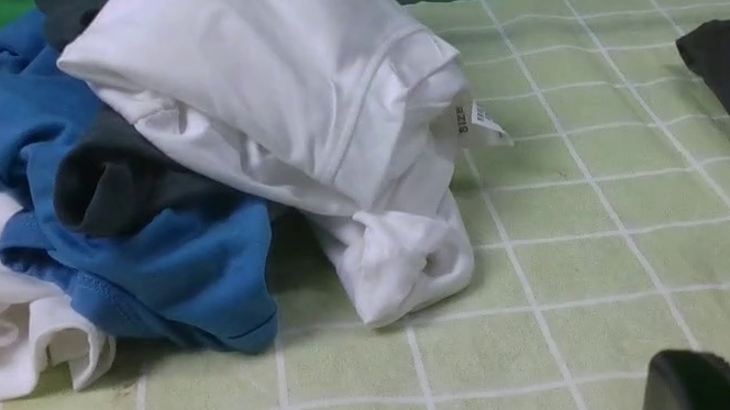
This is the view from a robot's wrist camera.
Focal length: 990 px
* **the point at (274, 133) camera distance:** 13.7 in
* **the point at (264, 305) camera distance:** 13.3 in
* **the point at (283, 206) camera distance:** 14.4 in
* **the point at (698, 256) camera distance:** 15.2 in
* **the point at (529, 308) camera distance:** 14.3 in
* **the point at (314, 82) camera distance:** 14.1 in
